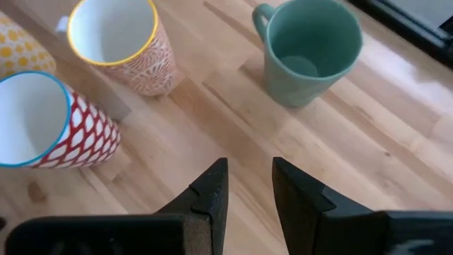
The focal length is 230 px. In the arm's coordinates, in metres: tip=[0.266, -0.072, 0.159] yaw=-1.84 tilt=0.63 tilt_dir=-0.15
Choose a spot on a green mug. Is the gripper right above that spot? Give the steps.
Green mug: pixel (310, 35)
Spot straight below the gripper: (252, 181)
Gap right in the image ≈ 0.068 m
Gap up in the image ≈ 0.158 m
Image right, in the arm's axes = (cos(yaw), sin(yaw)) = (cos(-1.84), sin(-1.84)) = (-0.266, -0.964)
Image up, in the arm's axes = (-sin(yaw), cos(yaw)) = (0.964, -0.266)
Move = gap right × image right + gap up × image up = 0.068 × (-0.266, -0.964) + 0.158 × (0.964, -0.266) = (0.134, -0.108) m
Goal = tip + move = (0.266, -0.072) + (0.134, -0.108) = (0.400, -0.180) m
Length of the move = √(0.134² + (-0.108)²) = 0.172 m
Lined up (within 0.02 m)? 0.172 ≥ 0.02, so no
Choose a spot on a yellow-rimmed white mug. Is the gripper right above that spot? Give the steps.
Yellow-rimmed white mug: pixel (24, 56)
Spot straight below the gripper: (252, 181)
Gap right in the image ≈ -0.264 m
Gap up in the image ≈ 0.140 m
Image right, in the arm's axes = (cos(yaw), sin(yaw)) = (cos(-1.84), sin(-1.84)) = (-0.266, -0.964)
Image up, in the arm's axes = (-sin(yaw), cos(yaw)) = (0.964, -0.266)
Move = gap right × image right + gap up × image up = -0.264 × (-0.266, -0.964) + 0.140 × (0.964, -0.266) = (0.205, 0.217) m
Goal = tip + move = (0.266, -0.072) + (0.205, 0.217) = (0.471, 0.145) m
Length of the move = √(0.205² + 0.217²) = 0.299 m
Lined up (within 0.02 m)? 0.299 ≥ 0.02, so no
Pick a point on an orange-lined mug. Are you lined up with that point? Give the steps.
Orange-lined mug: pixel (114, 30)
Spot straight below the gripper: (252, 181)
Gap right in the image ≈ -0.136 m
Gap up in the image ≈ 0.143 m
Image right, in the arm's axes = (cos(yaw), sin(yaw)) = (cos(-1.84), sin(-1.84)) = (-0.266, -0.964)
Image up, in the arm's axes = (-sin(yaw), cos(yaw)) = (0.964, -0.266)
Move = gap right × image right + gap up × image up = -0.136 × (-0.266, -0.964) + 0.143 × (0.964, -0.266) = (0.174, 0.093) m
Goal = tip + move = (0.266, -0.072) + (0.174, 0.093) = (0.440, 0.021) m
Length of the move = √(0.174² + 0.093²) = 0.197 m
Lined up (within 0.02 m)? 0.197 ≥ 0.02, so no
